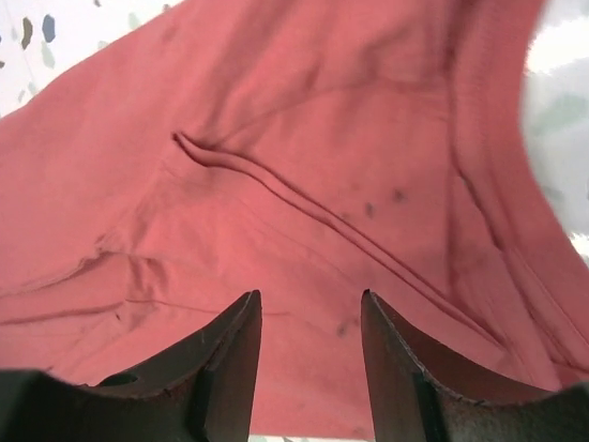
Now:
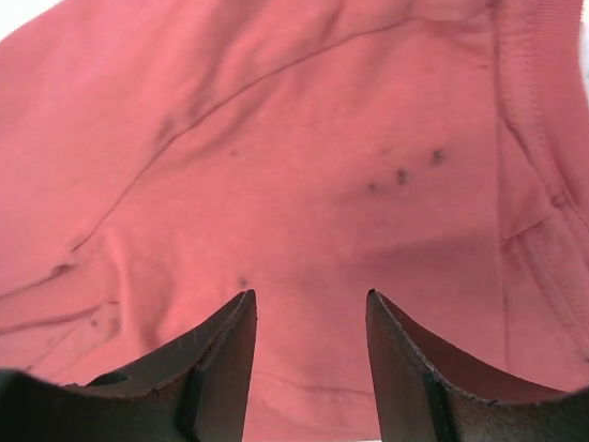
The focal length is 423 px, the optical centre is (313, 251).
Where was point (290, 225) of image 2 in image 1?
[278, 245]
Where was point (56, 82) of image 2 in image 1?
[96, 113]
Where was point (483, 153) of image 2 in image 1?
[439, 195]
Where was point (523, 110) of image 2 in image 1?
[472, 160]
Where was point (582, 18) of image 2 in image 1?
[523, 83]
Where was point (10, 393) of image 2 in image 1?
on the gripper
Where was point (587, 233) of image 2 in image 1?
[528, 272]
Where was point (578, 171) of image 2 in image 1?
[520, 216]
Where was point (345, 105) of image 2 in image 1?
[324, 146]
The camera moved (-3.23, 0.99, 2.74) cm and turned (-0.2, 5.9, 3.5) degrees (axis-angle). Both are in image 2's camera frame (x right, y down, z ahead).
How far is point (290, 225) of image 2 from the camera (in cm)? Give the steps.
Match in image 1: (278, 245)
Lens distortion: small
Corrected for the turn = (278, 245) rotated by (0.2, -5.9, -3.5) degrees = (233, 247)
Parallax in x = 233 - 290 = -57 px
Pixels from centre = 233 - 313 = -80 px
Depth = (focal length · move right - pixels from centre · move ahead) / parallax = (423 · (-3.23) - (-80) · 2.74) / (-57) = (-1366.29 - (-219.2)) / (-57) = -1147.09 / (-57) = 20.1 cm
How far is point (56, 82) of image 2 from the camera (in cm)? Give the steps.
Match in image 1: (96, 113)
Lens distortion: small
Corrected for the turn = (96, 113) rotated by (0.2, -5.9, -3.5) degrees = (29, 118)
Parallax in y = 118 - 82 = 36 px
Pixels from centre = 118 - 251 = -133 px
Depth = (focal length · move down - pixels from centre · move ahead) / parallax = (423 · 0.99 - (-133) · 2.74) / 36 = (418.77 - (-364.42)) / 36 = 783.19 / 36 = 21.8 cm
